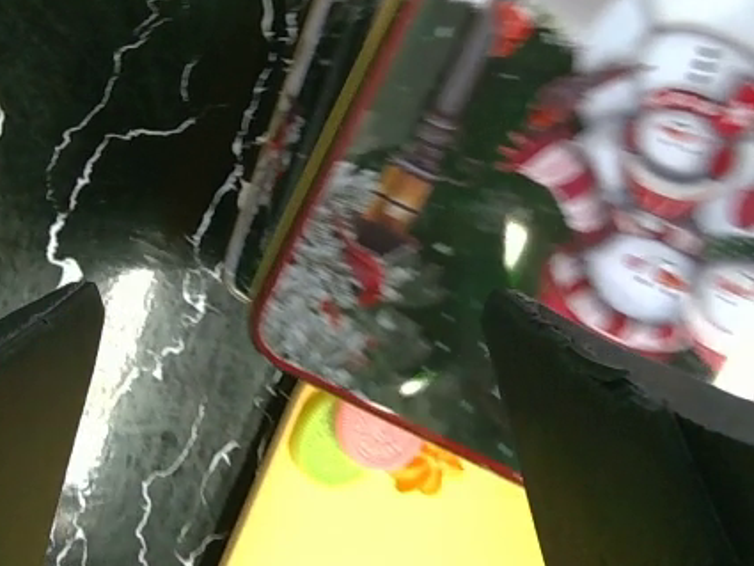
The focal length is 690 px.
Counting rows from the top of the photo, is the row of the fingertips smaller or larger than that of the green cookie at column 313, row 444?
Smaller
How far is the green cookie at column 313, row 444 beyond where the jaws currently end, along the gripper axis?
3.3 cm
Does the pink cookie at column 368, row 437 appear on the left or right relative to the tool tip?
Right
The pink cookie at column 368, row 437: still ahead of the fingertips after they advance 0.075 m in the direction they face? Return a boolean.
False
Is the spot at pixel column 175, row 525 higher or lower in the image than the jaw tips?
Lower
